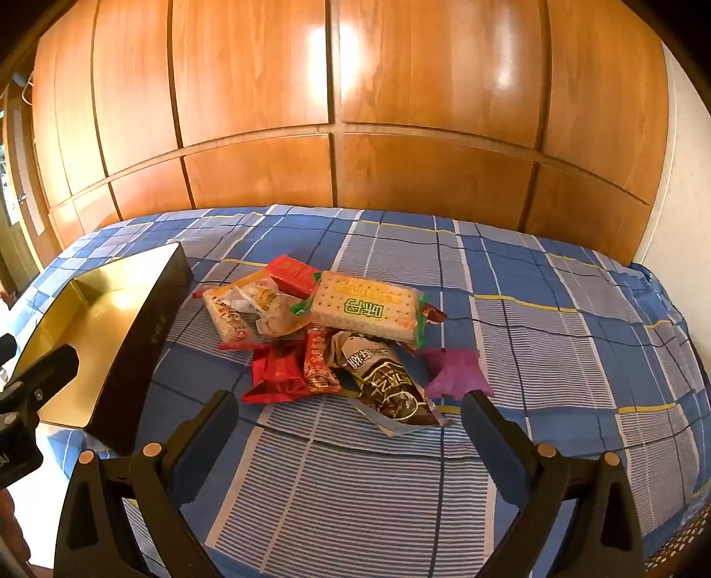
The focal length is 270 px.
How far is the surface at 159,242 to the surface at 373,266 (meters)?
About 0.431 m.
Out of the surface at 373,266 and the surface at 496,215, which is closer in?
The surface at 373,266.
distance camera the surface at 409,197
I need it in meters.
About 0.496 m.
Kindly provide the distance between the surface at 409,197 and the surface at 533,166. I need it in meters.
About 0.270 m.
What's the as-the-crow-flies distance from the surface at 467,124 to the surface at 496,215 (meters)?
About 0.194 m.
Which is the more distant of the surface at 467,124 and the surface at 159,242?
The surface at 159,242.
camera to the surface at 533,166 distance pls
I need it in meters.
About 0.386 m.
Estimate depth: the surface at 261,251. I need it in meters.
About 0.382 m.
